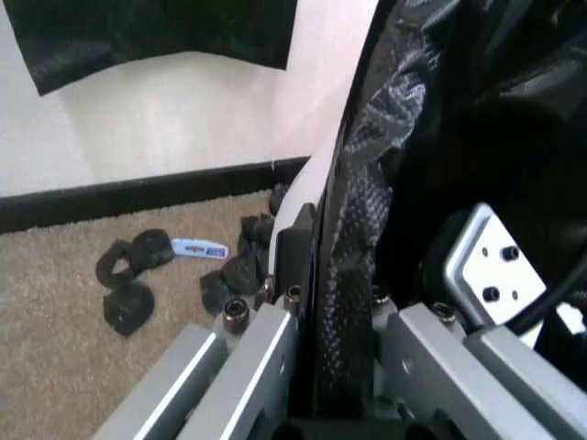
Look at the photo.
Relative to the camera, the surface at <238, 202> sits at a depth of 22.6 inches.
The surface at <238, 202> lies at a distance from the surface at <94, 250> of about 9.6 inches.
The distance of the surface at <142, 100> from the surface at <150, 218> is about 6.4 inches.
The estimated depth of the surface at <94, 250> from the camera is 17.9 inches.
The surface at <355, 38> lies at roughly 19.2 inches from the camera.
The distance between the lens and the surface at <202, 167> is 20.5 inches.
